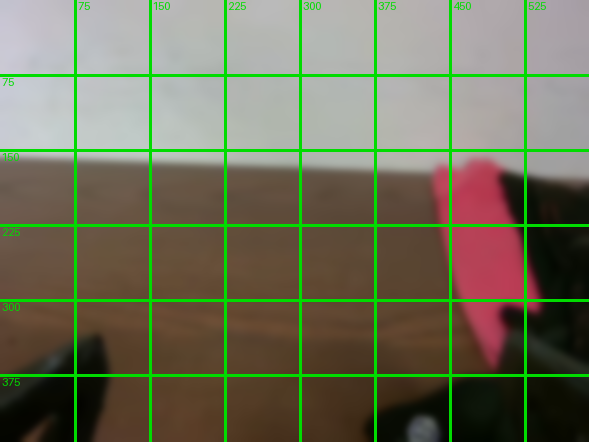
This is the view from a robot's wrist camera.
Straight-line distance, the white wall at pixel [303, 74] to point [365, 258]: 26.5 centimetres.
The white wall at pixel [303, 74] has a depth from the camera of 52.5 centimetres.
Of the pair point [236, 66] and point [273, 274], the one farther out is point [236, 66].
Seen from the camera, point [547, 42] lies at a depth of 47.2 centimetres.
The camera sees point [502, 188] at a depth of 48.2 centimetres.
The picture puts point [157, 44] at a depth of 52.7 centimetres.
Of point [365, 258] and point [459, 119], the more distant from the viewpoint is point [459, 119].
